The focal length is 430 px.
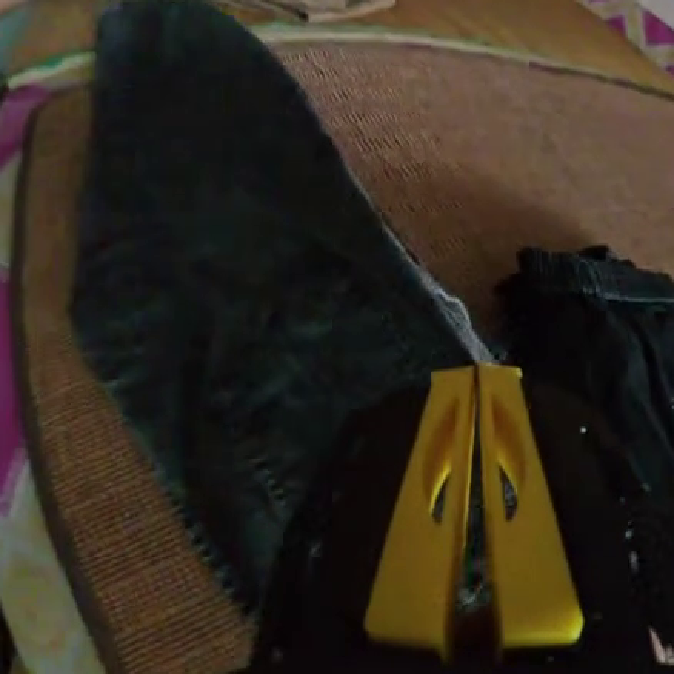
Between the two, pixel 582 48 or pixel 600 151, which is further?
pixel 582 48

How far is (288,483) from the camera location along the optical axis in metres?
0.420

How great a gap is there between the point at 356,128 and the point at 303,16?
49.6cm

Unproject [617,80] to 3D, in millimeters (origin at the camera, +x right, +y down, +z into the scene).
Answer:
(973, -1022, 1271)

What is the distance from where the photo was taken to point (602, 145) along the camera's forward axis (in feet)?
3.145

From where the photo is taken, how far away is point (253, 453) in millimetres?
435

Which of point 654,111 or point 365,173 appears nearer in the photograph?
point 365,173

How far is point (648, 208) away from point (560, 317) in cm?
65.3

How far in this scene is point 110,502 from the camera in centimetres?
40.0

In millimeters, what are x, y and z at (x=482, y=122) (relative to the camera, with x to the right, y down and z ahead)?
(292, -485, 880)

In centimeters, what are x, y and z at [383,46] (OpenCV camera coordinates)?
(6.8, -73.8, 99.9)

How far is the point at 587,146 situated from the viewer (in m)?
0.934

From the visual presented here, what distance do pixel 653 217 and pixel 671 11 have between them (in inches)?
77.12

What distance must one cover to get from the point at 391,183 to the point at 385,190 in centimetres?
2.3

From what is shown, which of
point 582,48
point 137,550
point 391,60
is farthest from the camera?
point 582,48

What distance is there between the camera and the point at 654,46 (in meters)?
1.692

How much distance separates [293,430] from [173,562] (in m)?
0.174

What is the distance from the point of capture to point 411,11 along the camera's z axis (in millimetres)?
1176

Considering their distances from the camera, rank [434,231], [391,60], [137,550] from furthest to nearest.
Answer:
[391,60], [434,231], [137,550]

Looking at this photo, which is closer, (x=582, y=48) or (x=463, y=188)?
(x=463, y=188)

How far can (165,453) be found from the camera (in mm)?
430

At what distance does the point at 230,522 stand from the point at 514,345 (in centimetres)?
40.3

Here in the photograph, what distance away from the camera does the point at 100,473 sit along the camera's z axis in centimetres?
41.4
